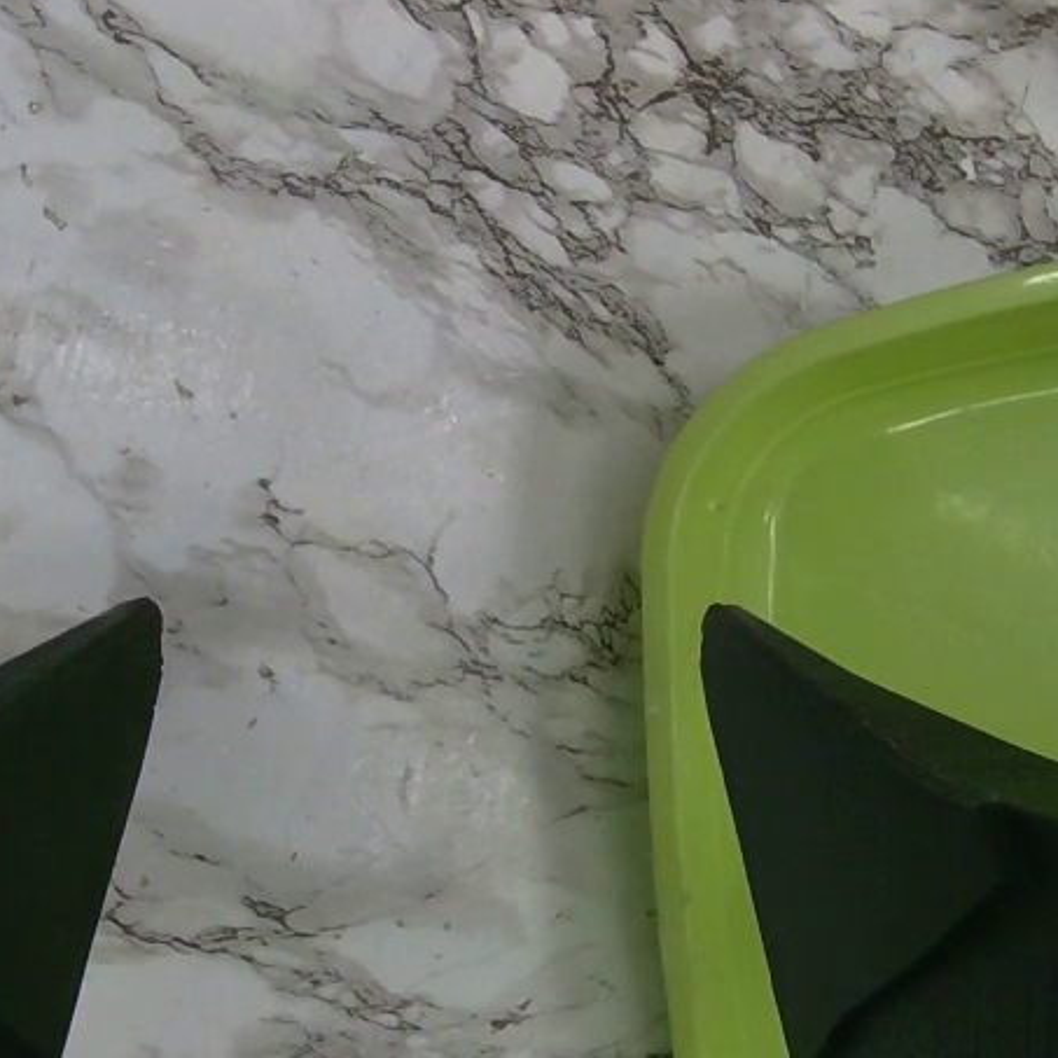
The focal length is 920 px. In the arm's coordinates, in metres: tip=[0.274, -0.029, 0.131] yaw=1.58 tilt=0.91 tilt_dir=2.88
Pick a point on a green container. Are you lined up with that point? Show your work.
Green container: at (954, 486)
Where the gripper would land, going straight down: (309, 571)
Offset right in the image ≈ 0.175 m
Offset up in the image ≈ 0.024 m
Image right, in the arm's axes = (cos(yaw), sin(yaw)) = (cos(1.58), sin(1.58)) = (-0.009, 1.000)
Image up, in the arm's axes = (-sin(yaw), cos(yaw)) = (-1.000, -0.009)
Move = offset right × image right + offset up × image up = 0.175 × (-0.009, 1.000) + 0.024 × (-1.000, -0.009) = (-0.026, 0.175) m
Goal = tip + move = (0.274, -0.029) + (-0.026, 0.175) = (0.248, 0.146) m
Length of the move = √((-0.026)² + 0.175²) = 0.177 m
Lined up (within 0.02 m)? 0.177 ≥ 0.02, so no
